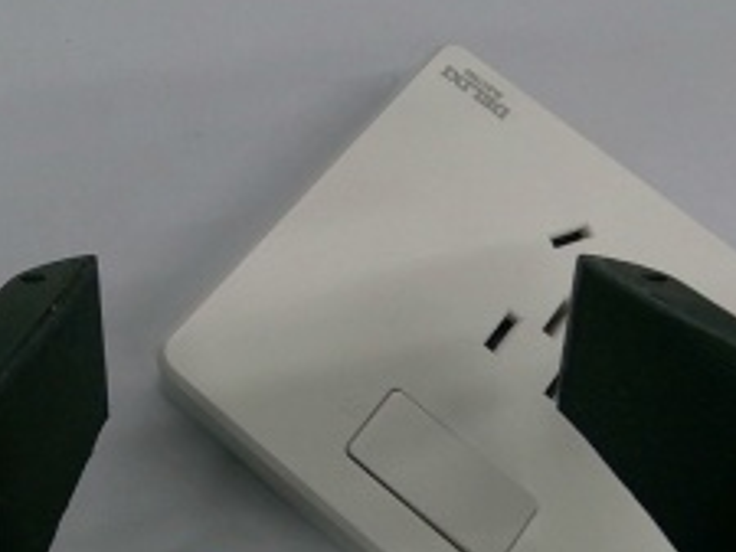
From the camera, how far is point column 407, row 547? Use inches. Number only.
4.3
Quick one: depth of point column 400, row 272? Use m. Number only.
0.124
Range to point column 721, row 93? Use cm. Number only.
18.1
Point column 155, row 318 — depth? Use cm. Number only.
13.6
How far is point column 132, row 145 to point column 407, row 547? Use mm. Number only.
97
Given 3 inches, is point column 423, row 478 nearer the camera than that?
No
